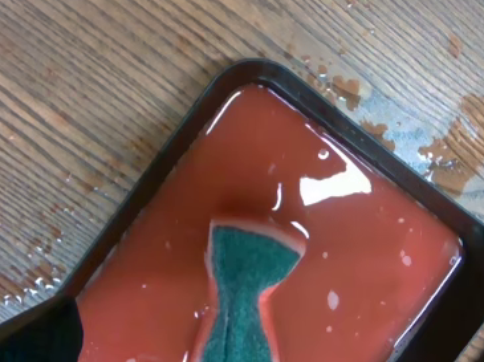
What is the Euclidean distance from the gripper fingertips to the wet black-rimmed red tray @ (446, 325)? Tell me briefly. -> The wet black-rimmed red tray @ (446, 325) is 0.194 meters away.
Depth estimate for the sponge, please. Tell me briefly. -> That's 0.222 meters.
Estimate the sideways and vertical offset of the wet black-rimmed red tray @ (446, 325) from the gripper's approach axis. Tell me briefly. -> Shift 0.093 meters right and 0.124 meters down.
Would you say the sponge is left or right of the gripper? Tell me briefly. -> Left, no doubt.
